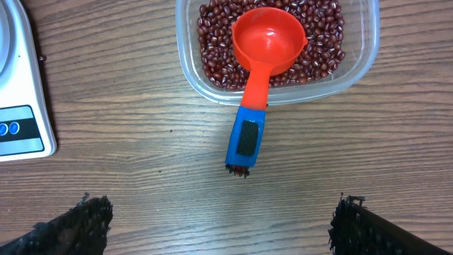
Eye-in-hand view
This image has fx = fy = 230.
1. To put the scale at <27, 138> at the image centre by sliding the object itself, should it move right or left?
A) left B) right
B)
2. The scale at <27, 138> should sit in the middle of the final image. Adding canvas is not allowed, only trimming: which side, right or left?
A) left B) right
B)
